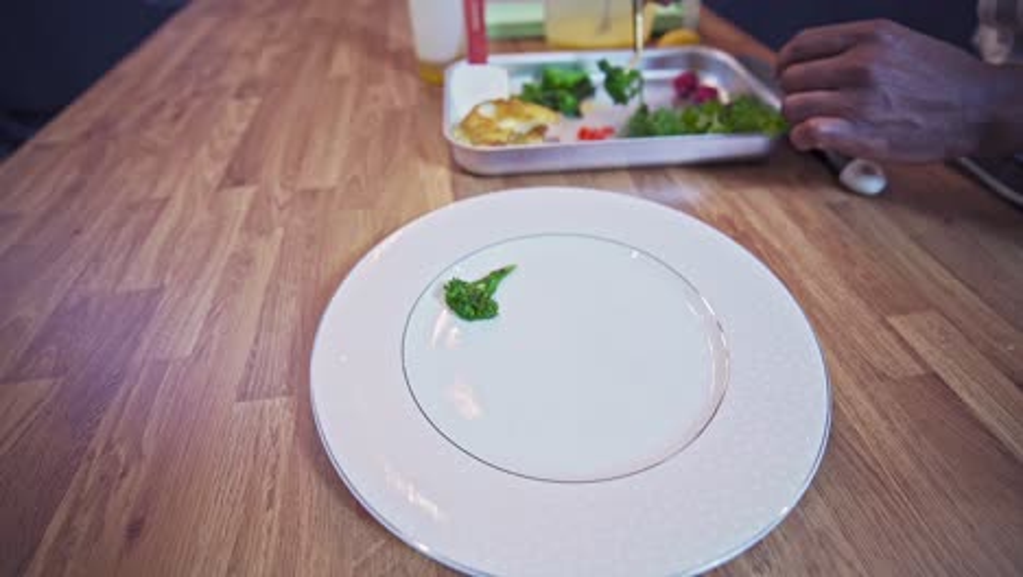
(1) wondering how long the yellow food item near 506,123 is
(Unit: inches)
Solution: 3in.
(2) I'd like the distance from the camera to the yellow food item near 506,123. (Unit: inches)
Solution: 21in.
